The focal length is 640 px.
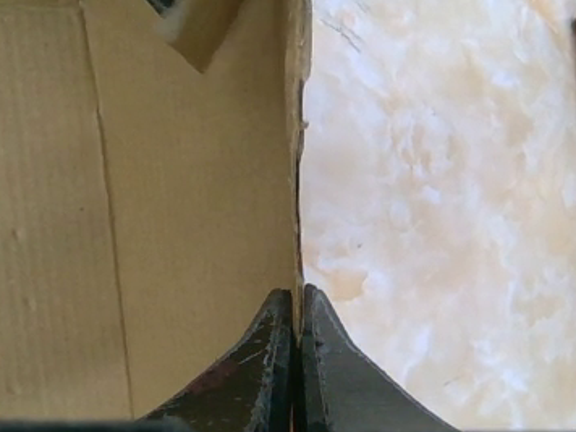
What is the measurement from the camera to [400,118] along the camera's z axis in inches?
11.81

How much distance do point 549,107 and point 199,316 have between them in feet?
0.837

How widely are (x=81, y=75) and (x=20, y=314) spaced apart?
8.1 cm

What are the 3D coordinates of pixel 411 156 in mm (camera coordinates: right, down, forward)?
(59, -29, 303)

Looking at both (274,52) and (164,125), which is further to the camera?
(164,125)

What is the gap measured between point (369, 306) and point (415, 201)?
2.20 inches

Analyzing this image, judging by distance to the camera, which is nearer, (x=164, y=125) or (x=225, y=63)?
(x=225, y=63)

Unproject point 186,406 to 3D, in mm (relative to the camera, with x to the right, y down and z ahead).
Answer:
(-13, 25, 82)

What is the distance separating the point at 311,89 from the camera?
0.902 feet

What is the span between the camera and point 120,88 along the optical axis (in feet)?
0.684

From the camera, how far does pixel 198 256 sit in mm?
194

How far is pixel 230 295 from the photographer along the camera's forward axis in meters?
0.186

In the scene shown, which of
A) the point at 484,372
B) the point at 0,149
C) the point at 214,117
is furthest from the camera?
the point at 484,372

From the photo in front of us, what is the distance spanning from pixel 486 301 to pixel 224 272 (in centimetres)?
18.7

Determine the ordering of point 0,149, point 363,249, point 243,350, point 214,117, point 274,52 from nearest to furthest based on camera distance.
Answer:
point 243,350 < point 274,52 < point 214,117 < point 0,149 < point 363,249

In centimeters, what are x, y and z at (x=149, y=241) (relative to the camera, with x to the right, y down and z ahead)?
(-4.5, 0.8, 20.8)

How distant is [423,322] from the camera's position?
0.304 meters

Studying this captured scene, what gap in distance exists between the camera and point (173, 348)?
8.04 inches

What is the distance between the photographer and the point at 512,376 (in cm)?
33.4

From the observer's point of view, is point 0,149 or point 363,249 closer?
point 0,149

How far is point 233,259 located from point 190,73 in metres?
0.054

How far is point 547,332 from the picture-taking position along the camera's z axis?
34.9cm

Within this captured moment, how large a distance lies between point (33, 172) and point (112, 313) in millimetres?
53
